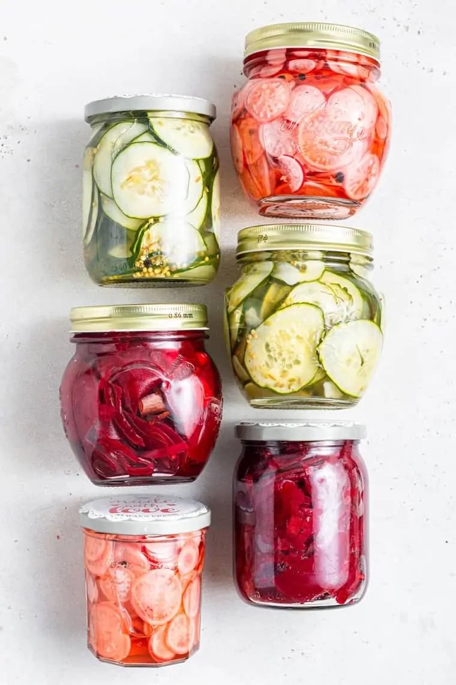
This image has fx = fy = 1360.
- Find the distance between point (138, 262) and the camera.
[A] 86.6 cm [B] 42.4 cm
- [A] 86.6 cm
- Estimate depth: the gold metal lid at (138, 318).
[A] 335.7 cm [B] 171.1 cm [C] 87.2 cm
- [C] 87.2 cm
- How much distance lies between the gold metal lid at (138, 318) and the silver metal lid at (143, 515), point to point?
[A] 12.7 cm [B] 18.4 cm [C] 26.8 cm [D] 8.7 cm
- [A] 12.7 cm
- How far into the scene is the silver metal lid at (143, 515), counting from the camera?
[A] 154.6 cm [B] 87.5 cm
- [B] 87.5 cm
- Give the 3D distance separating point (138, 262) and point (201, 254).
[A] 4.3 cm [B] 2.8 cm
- [A] 4.3 cm
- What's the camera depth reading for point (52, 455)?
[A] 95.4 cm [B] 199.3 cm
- [A] 95.4 cm
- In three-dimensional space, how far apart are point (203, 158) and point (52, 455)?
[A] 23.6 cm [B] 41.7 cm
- [A] 23.6 cm
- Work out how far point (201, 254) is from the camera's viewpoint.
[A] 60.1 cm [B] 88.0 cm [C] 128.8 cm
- [B] 88.0 cm
